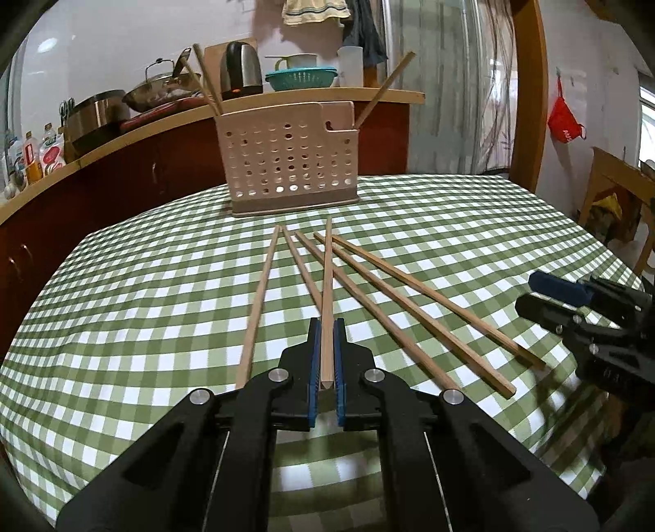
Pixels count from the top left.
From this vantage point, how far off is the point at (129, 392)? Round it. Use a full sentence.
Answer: From the lens, the point at (129, 392) is about 12 cm away.
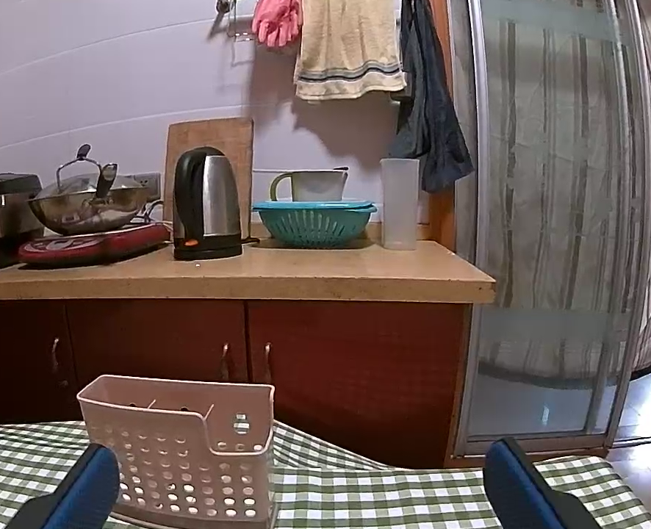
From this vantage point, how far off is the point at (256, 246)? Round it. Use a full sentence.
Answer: From the lens, the point at (256, 246) is about 107 cm away.
